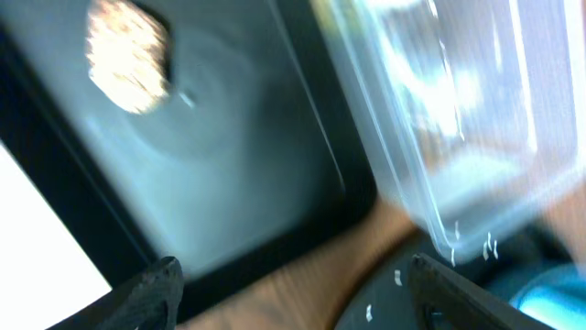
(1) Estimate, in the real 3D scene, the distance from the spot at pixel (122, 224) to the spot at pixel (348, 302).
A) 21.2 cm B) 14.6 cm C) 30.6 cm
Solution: A)
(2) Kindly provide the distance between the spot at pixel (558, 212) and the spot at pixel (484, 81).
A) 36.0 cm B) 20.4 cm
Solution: B)
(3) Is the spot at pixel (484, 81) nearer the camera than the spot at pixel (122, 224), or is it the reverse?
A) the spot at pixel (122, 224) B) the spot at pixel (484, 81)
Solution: A)
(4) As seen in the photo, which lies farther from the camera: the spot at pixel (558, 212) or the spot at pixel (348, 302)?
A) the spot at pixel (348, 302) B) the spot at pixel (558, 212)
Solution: B)
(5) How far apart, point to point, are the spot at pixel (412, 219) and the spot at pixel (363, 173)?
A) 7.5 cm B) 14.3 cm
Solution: A)
